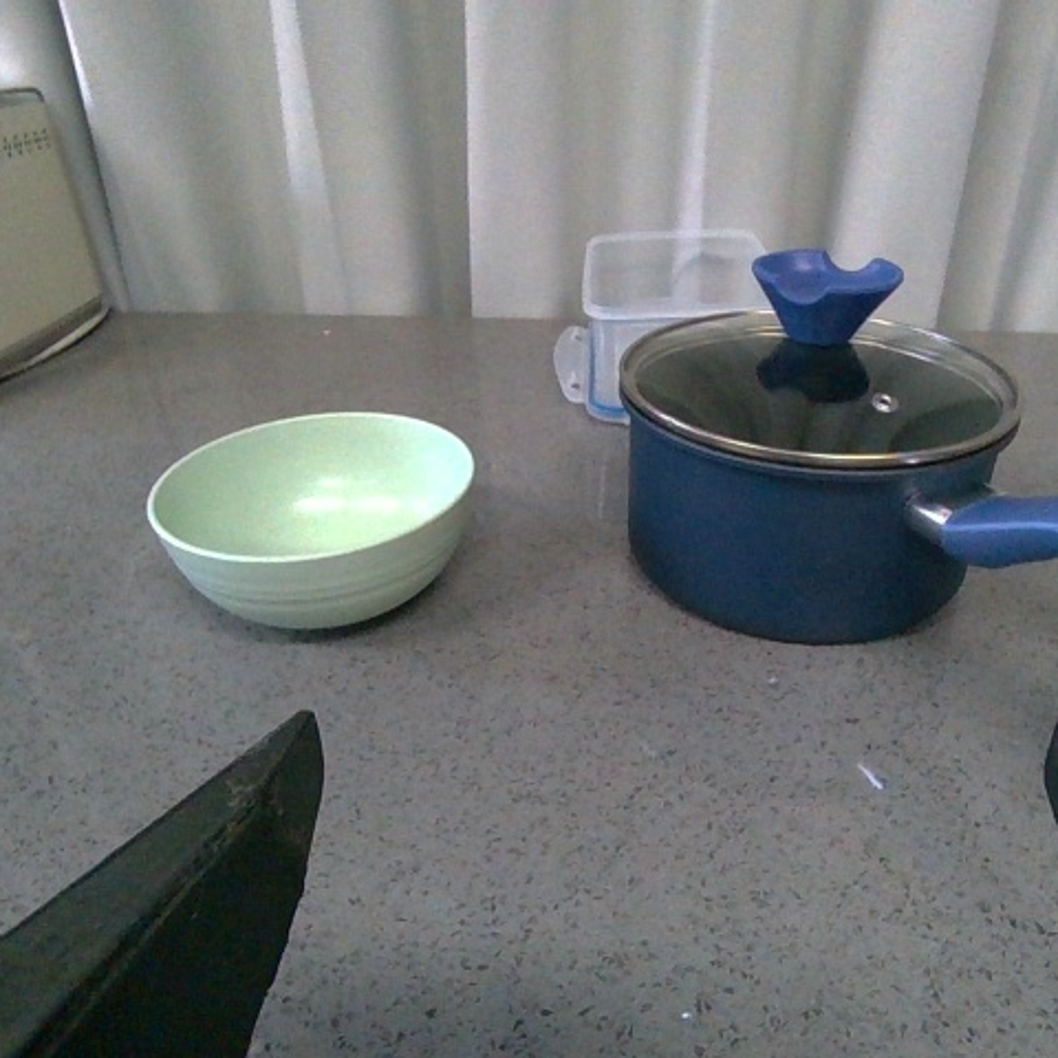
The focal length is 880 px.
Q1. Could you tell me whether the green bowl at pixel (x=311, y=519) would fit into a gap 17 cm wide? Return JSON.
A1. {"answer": true}

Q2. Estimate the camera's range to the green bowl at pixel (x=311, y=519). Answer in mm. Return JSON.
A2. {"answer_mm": 433}

